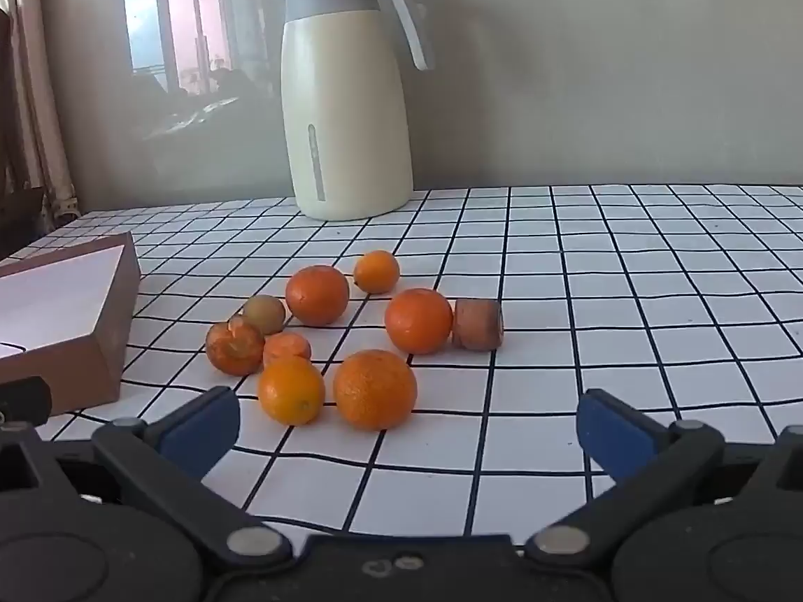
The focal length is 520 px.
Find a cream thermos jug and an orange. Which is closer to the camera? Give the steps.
Cream thermos jug: pixel (343, 89), depth ≈ 49.3 cm
Orange: pixel (373, 382), depth ≈ 23.4 cm
Compare the depths: 23.4 < 49.3
Answer: orange
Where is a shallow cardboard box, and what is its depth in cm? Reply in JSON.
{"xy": [51, 317], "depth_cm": 38.6}
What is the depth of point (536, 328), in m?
0.312
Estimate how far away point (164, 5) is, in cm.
62.5
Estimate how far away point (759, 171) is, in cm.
55.0
